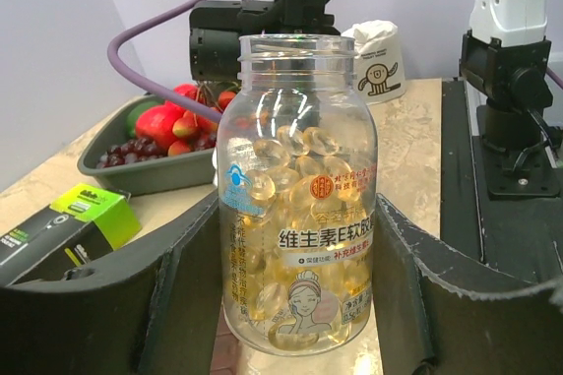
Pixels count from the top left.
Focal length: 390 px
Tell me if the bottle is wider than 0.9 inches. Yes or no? Yes
